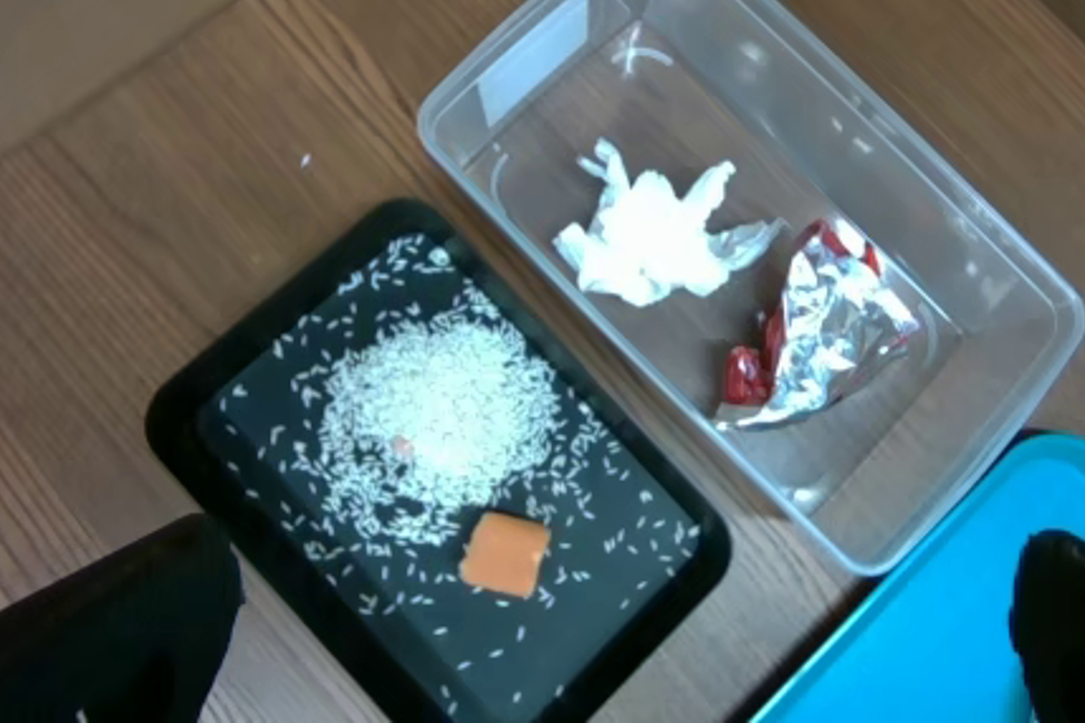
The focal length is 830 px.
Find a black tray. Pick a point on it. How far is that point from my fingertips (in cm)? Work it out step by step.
Where the fingertips would meet: at (619, 561), depth ≈ 9.5 cm
Black tray: at (555, 650), depth ≈ 44.6 cm
Forward = object depth - fingertip depth = 44.6 - 9.5 = 35.1 cm
Right of the fingertips ≈ -3.8 cm
Down from the fingertips ≈ 17.4 cm
Straight-line distance = √(forward² + right² + down²) = √(35.1² + (-3.8)² + 17.4²) = 39.4 cm
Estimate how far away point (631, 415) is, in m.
0.475
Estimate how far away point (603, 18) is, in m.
0.478
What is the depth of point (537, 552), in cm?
43.5
